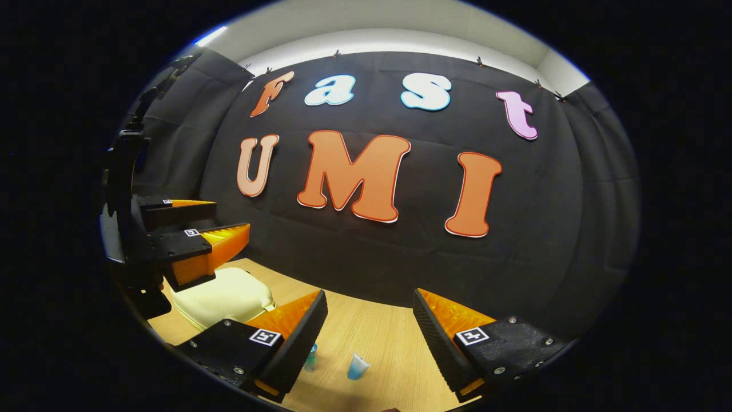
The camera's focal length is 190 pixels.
Which is closer: the surface at 450,234, the surface at 365,279?
the surface at 450,234
The surface at 339,240 is how far from the surface at 482,231?
48.6cm
the depth at the surface at 260,158?
64.8cm
Need depth of the surface at 416,197 from the camera.
54.2cm
Determine the distance from the surface at 416,197 to the surface at 365,279.
37.3cm
Estimate depth: the surface at 339,240.
61.3cm
